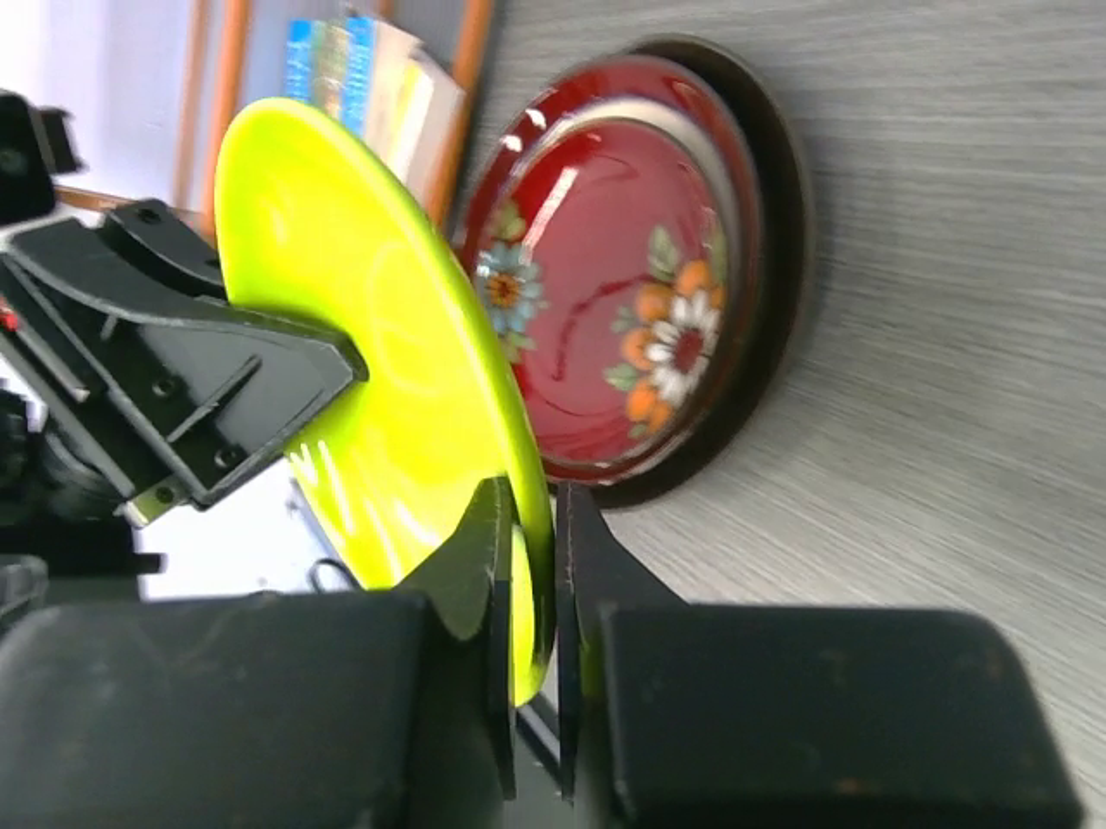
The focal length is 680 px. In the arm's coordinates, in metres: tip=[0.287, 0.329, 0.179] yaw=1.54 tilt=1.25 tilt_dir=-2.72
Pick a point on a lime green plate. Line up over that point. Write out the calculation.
Lime green plate: at (329, 242)
Going straight down, the gripper lands at: (888, 504)
Error right in the image ≈ -0.048 m
Error up in the image ≈ 0.065 m
Image right, in the arm's axes = (cos(yaw), sin(yaw)) = (cos(1.54), sin(1.54)) = (0.031, 1.000)
Image up, in the arm's axes = (-sin(yaw), cos(yaw)) = (-1.000, 0.031)
Move = error right × image right + error up × image up = -0.048 × (0.031, 1.000) + 0.065 × (-1.000, 0.031) = (-0.066, -0.046) m
Goal = tip + move = (0.287, 0.329) + (-0.066, -0.046) = (0.221, 0.283) m
Distance to move = √((-0.066)² + (-0.046)²) = 0.080 m
Lined up to begin with (within 0.02 m)? 0.080 ≥ 0.02, so no
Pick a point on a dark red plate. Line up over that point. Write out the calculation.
Dark red plate: at (609, 246)
Going straight down, the gripper lands at: (888, 504)
Error right in the image ≈ -0.102 m
Error up in the image ≈ 0.119 m
Image right, in the arm's axes = (cos(yaw), sin(yaw)) = (cos(1.54), sin(1.54)) = (0.031, 1.000)
Image up, in the arm's axes = (-sin(yaw), cos(yaw)) = (-1.000, 0.031)
Move = error right × image right + error up × image up = -0.102 × (0.031, 1.000) + 0.119 × (-1.000, 0.031) = (-0.122, -0.098) m
Goal = tip + move = (0.287, 0.329) + (-0.122, -0.098) = (0.165, 0.231) m
Distance to move = √((-0.122)² + (-0.098)²) = 0.156 m
Lined up to begin with (within 0.02 m)? 0.156 ≥ 0.02, so no
